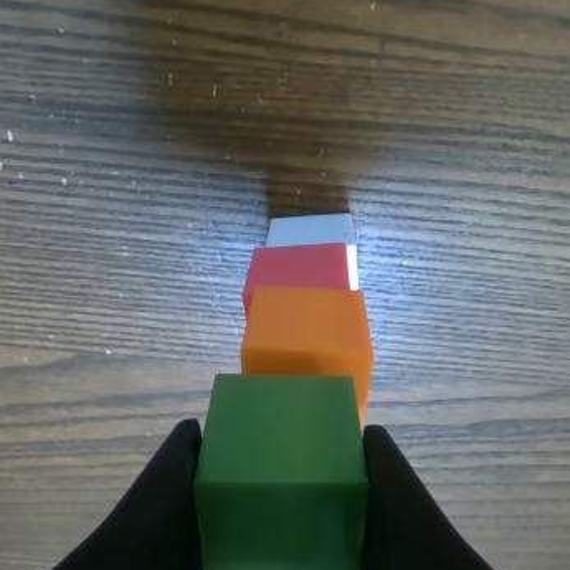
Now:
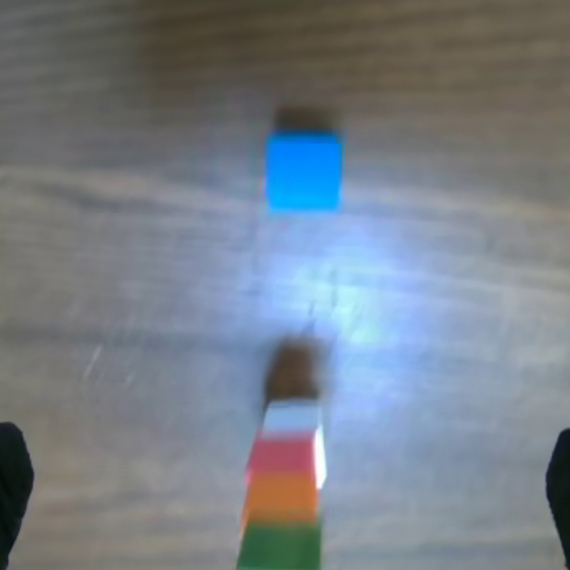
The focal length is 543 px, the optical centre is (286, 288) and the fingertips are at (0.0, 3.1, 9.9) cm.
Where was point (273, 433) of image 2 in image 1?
[287, 243]
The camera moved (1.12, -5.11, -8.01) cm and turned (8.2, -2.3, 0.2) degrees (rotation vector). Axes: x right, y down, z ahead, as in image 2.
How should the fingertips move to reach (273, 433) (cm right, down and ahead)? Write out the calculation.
In image 1: (287, 243)
Lens distortion: small
Without the rotation = (287, 243) rotated by (-8.2, 2.3, -0.2) degrees = (309, 321)
Parallax in y = 321 − 433 = -112 px
Pixels from centre = 321 − 288 = 33 px
Depth = (focal length × move down − pixels from centre × move ahead) ÷ parallax = (543 × (-5.11) − 33 × (-8.01)) ÷ (-112) = (-2774.73 − (-264.33)) ÷ (-112) = -2510.4 ÷ (-112) = 22.4 cm
Right of the camera = (x − centre x) × depth ÷ focal length = (273 − 286) × 22.4 ÷ 543 = -0.5 cm
Down from the camera = (y − centre y) × depth ÷ focal length = (433 − 288) × 22.4 ÷ 543 = 6.0 cm
Offset = (right, down, depth) − fingertips = (-0.5, 6.0, 22.4) − (0.0, 3.1, 9.9) = (-0.5, 2.9, 12.5) cm
If I closed now, would that point be between the fingertips? no
